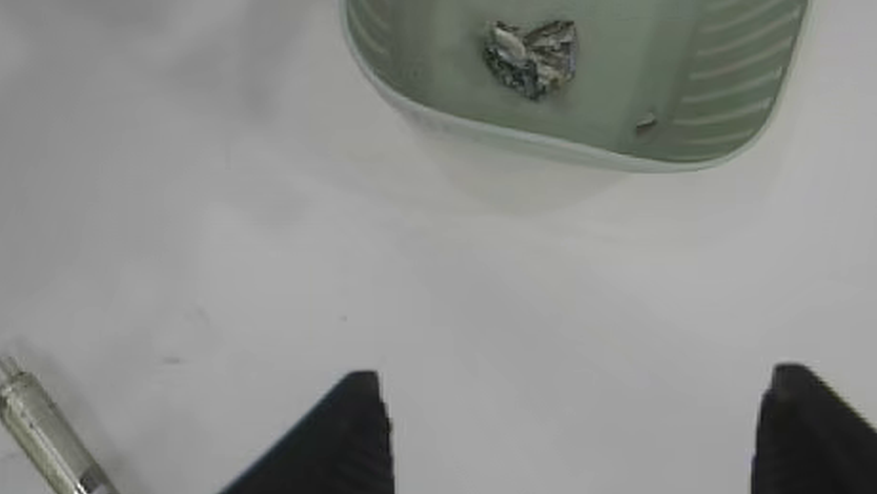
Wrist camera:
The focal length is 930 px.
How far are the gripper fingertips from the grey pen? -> 29.3 centimetres
